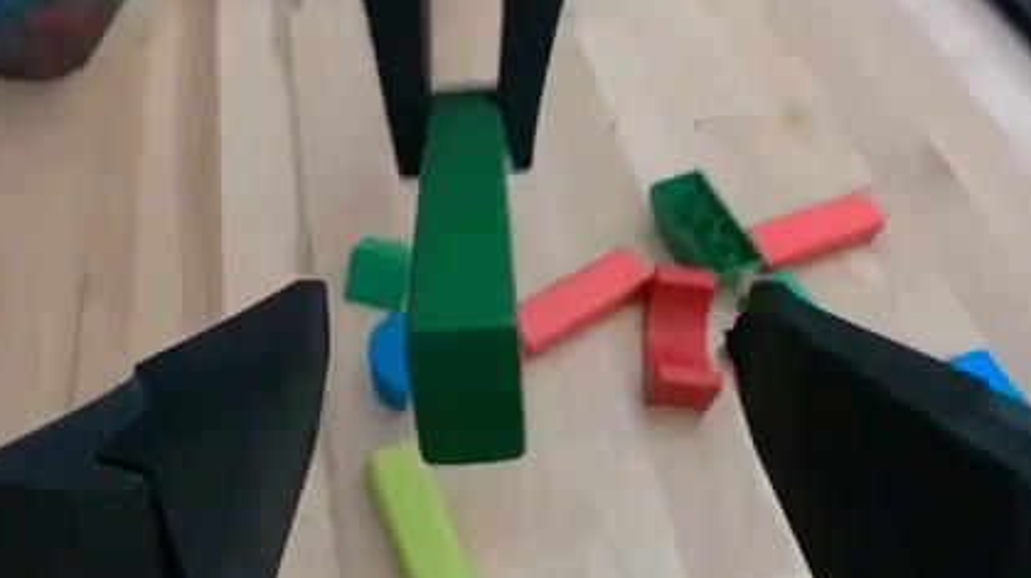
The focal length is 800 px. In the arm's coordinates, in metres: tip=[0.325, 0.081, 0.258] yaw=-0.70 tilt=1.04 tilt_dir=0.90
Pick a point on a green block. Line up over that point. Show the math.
Green block: at (466, 360)
Going straight down, the gripper lands at: (540, 306)
Gap right in the image ≈ -0.010 m
Gap up in the image ≈ -0.010 m
Image right, in the arm's axes = (cos(yaw), sin(yaw)) = (cos(-0.70), sin(-0.70)) = (0.765, -0.644)
Image up, in the arm's axes = (-sin(yaw), cos(yaw)) = (0.644, 0.765)
Move = gap right · image right + gap up · image up = -0.010 · (0.765, -0.644) + (-0.010) · (0.644, 0.765) = (-0.014, -0.001) m
Target = tip + move = (0.325, 0.081) + (-0.014, -0.001) = (0.311, 0.080) m
Length of the move = √((-0.014)² + (-0.001)²) = 0.014 m
Already lined up (within 0.02 m)? 0.014 < 0.02, so yes
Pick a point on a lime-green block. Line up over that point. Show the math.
Lime-green block: at (412, 522)
Going straight down, the gripper lands at: (540, 306)
Gap right in the image ≈ -0.044 m
Gap up in the image ≈ 0.041 m (measured parallel to the ground, though from here the point appears below the landing spot)
Image right, in the arm's axes = (cos(yaw), sin(yaw)) = (cos(-0.70), sin(-0.70)) = (0.765, -0.644)
Image up, in the arm's axes = (-sin(yaw), cos(yaw)) = (0.644, 0.765)
Move = gap right · image right + gap up · image up = -0.044 · (0.765, -0.644) + 0.041 · (0.644, 0.765) = (-0.007, 0.060) m
Target = tip + move = (0.325, 0.081) + (-0.007, 0.060) = (0.318, 0.141) m
Length of the move = √((-0.007)² + 0.060²) = 0.060 m
Already lined up (within 0.02 m)? 0.060 ≥ 0.02, so no
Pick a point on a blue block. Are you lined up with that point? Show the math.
Blue block: at (377, 352)
Going straight down, the gripper lands at: (540, 306)
Gap right in the image ≈ -0.062 m
Gap up in the image ≈ 0.112 m (measured parallel to the ground, though from here the point appears below the landing spot)
Image right, in the arm's axes = (cos(yaw), sin(yaw)) = (cos(-0.70), sin(-0.70)) = (0.765, -0.644)
Image up, in the arm's axes = (-sin(yaw), cos(yaw)) = (0.644, 0.765)
Move = gap right · image right + gap up · image up = -0.062 · (0.765, -0.644) + 0.112 · (0.644, 0.765) = (0.025, 0.126) m
Target = tip + move = (0.325, 0.081) + (0.025, 0.126) = (0.350, 0.207) m
Length of the move = √(0.025² + 0.126²) = 0.128 m
Lined up (within 0.02 m)? 0.128 ≥ 0.02, so no
